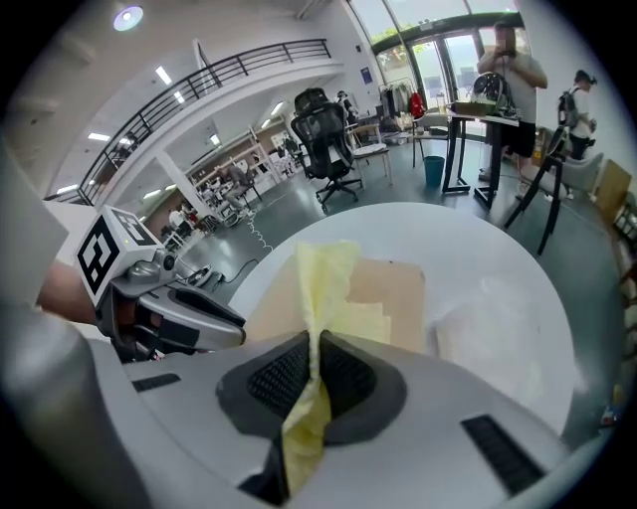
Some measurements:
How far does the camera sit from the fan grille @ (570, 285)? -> I'd need a view that shows the fan grille, and this one doesn't.
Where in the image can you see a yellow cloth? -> (326, 273)
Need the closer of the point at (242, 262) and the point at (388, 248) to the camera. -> The point at (388, 248) is closest.
